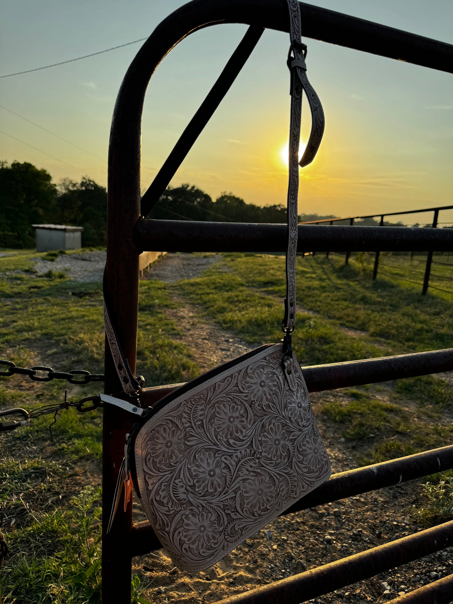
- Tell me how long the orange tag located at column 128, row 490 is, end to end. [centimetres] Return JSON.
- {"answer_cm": 5.2}
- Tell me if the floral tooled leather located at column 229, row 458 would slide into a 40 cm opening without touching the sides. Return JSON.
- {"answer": true}
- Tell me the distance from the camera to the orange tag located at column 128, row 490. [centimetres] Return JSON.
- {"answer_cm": 66.8}
